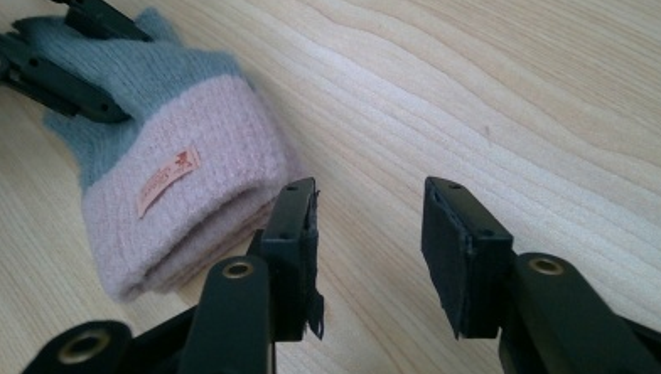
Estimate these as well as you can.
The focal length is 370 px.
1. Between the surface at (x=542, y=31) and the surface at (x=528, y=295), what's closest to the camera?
the surface at (x=528, y=295)
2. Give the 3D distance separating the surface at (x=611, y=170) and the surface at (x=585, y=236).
~3.0 centimeters
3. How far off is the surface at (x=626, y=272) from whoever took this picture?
~12.9 centimeters
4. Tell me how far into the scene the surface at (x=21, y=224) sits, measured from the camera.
~18.0 centimeters
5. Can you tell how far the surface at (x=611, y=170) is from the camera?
~14.1 centimeters
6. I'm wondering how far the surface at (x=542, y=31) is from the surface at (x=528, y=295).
~15.4 centimeters
